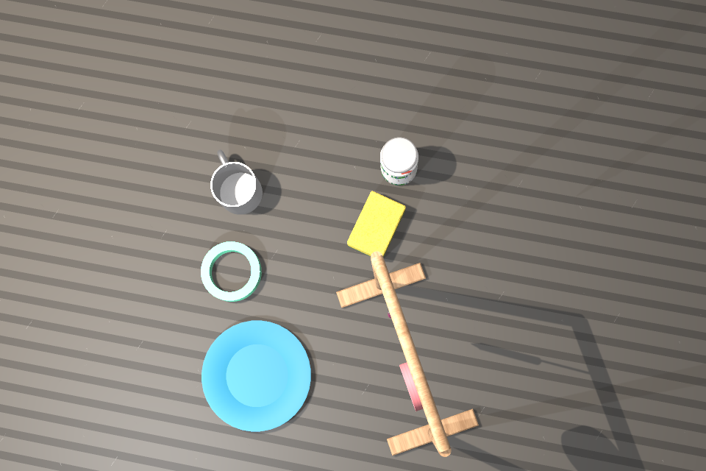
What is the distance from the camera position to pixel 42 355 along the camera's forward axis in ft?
5.654

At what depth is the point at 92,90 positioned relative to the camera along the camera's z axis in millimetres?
1792

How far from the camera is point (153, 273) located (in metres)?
1.736

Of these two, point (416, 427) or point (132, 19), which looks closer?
point (416, 427)

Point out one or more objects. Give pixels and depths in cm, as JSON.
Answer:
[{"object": "jar", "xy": [398, 161], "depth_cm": 163.3}, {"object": "mug", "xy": [235, 186], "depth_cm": 174.9}]

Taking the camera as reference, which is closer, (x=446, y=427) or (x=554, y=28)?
(x=446, y=427)

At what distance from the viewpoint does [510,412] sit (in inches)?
65.86

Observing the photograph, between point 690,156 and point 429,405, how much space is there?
2.563 feet

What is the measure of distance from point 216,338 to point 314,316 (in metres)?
0.179

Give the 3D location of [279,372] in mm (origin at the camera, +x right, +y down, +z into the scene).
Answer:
(-131, 245, 1696)

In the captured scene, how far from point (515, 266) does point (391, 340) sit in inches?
10.25

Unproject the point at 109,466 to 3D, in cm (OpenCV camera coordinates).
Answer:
(-43.3, 41.1, 168.9)

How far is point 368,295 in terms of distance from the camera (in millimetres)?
1702

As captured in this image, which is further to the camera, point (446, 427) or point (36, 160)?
point (36, 160)

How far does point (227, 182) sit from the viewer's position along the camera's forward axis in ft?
5.745

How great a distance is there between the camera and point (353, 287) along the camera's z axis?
1.705m

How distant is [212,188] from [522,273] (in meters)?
0.572

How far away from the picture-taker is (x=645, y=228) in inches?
67.30
